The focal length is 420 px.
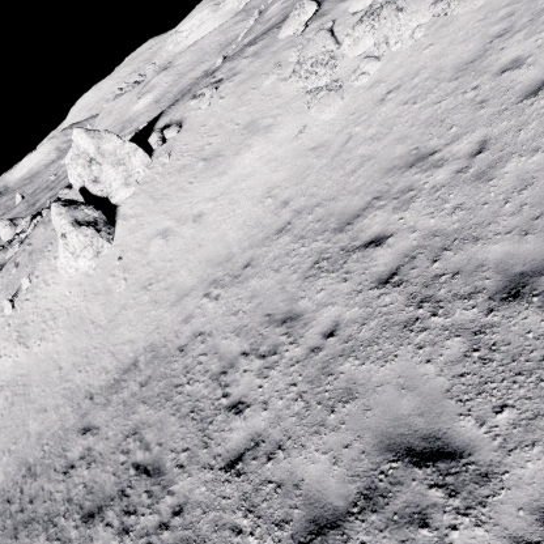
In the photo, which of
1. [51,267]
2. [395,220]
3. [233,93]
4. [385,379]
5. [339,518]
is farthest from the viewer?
[51,267]

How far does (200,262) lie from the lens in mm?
12937

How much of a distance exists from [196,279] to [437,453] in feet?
29.1

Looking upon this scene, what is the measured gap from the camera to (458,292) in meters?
6.24

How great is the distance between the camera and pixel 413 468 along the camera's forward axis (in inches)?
201

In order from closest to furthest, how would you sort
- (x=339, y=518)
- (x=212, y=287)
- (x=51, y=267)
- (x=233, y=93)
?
(x=339, y=518), (x=212, y=287), (x=233, y=93), (x=51, y=267)

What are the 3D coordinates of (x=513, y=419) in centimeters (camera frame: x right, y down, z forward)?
(261, 160, 471)

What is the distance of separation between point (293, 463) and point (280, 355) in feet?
7.14

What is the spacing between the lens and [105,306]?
15068mm

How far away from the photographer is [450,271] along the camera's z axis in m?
6.59

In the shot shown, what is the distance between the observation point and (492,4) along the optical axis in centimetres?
981

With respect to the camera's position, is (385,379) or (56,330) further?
(56,330)

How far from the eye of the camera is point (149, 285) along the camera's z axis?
14042 mm

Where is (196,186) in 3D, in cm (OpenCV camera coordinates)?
(-286, -322, 1552)

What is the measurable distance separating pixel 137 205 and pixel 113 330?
5726 mm

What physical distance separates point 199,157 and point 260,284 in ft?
27.2

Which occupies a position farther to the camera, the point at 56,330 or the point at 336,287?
the point at 56,330

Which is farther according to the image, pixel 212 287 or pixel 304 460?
pixel 212 287

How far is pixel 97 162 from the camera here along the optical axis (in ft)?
60.6

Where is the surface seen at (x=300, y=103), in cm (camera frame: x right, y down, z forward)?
(89, -559, 1395)

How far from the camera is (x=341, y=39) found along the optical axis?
563 inches

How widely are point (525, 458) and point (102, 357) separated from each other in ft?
39.3

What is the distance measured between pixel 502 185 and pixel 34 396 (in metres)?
15.1
